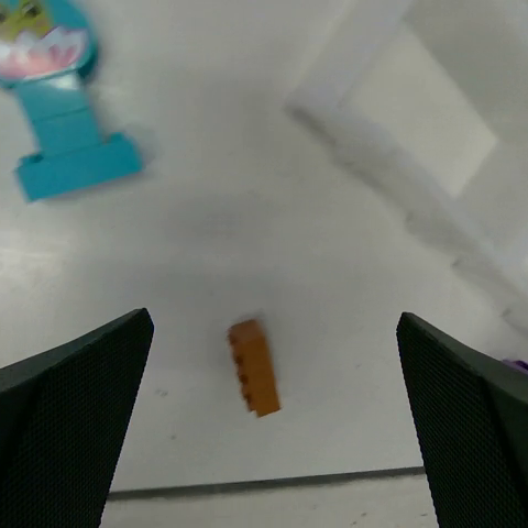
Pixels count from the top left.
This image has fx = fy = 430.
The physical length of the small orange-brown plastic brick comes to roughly 2.8 inches.
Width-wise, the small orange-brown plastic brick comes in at 1.0 inches.
